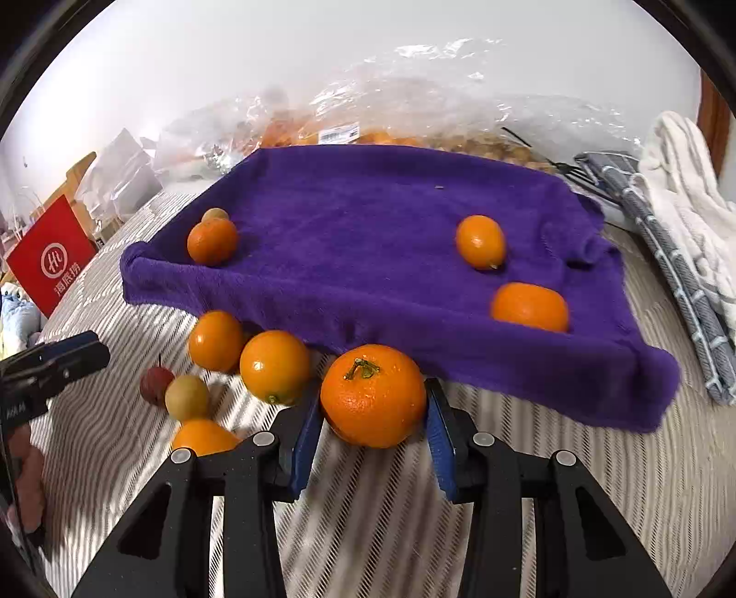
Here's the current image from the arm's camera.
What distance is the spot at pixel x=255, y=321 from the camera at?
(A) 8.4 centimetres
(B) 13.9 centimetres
(B)

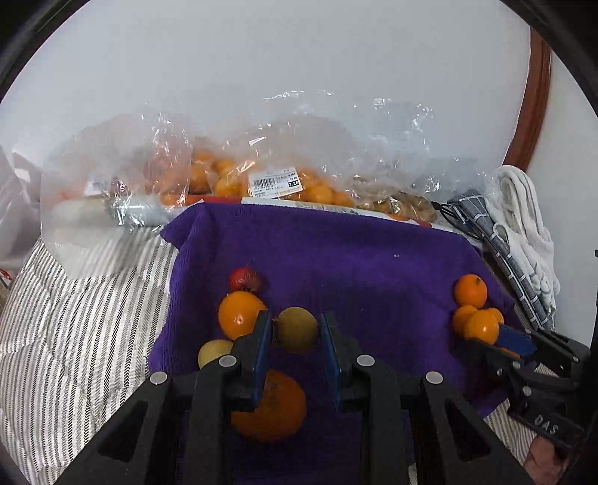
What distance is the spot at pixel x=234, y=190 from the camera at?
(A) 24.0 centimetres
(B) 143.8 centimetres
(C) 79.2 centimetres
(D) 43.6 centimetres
(A)

